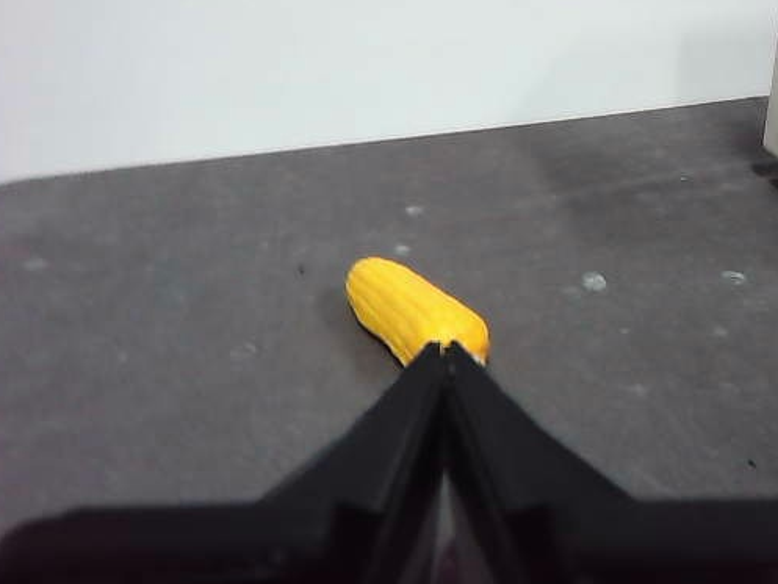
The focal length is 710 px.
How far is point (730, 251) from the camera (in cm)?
50.6
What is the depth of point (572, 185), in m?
0.634
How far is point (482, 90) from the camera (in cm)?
77.6
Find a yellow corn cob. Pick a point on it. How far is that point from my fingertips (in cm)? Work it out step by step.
Where the fingertips would meet: pixel (447, 392), depth ≈ 12.3 cm
Yellow corn cob: pixel (410, 315), depth ≈ 39.8 cm
Ahead = object depth − fingertip depth = 39.8 − 12.3 = 27.5 cm
Right of the fingertips ≈ -1.8 cm
Down from the fingertips ≈ 2.3 cm
Distance = √(ahead² + right² + down²) = √(27.5² + (-1.8)² + 2.3²) = 27.7 cm
